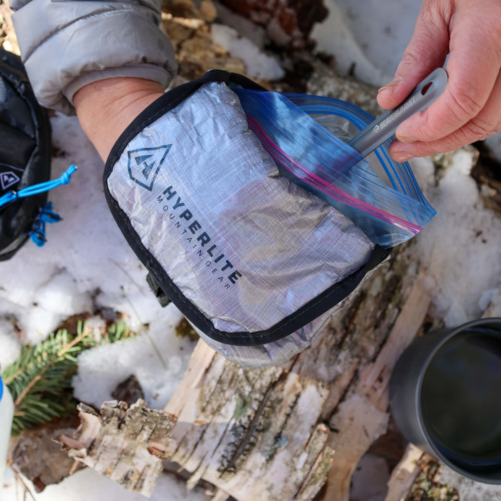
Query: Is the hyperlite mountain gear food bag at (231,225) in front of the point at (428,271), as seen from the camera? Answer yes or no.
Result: yes
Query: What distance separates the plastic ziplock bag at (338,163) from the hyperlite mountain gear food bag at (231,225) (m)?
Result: 0.091 m
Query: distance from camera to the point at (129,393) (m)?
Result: 0.487 m
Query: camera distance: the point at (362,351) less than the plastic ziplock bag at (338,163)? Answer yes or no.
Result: no
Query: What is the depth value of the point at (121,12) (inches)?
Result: 14.4 in
